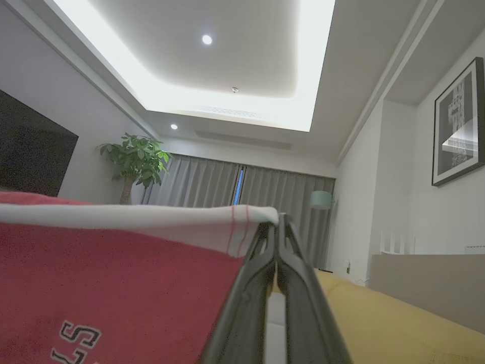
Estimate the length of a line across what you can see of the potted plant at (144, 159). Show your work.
Real size ≈ 70.0 cm
Endpoints: (112, 175), (163, 151)
Size in the image = sqrt((163 - 112)^2 + (175 - 151)^2) = 56 px
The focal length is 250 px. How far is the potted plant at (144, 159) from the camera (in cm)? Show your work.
Distance from the camera = focal length * real size / size in the image = 250 * 70.0 / 56 = 312.5 cm
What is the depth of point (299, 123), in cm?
304.7
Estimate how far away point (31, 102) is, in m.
2.086
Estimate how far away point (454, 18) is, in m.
1.310
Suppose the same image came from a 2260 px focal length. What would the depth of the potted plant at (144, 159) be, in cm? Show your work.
Distance from the camera = focal length * real size / size in the image = 2260 * 70.0 / 56 = 2825.0 cm
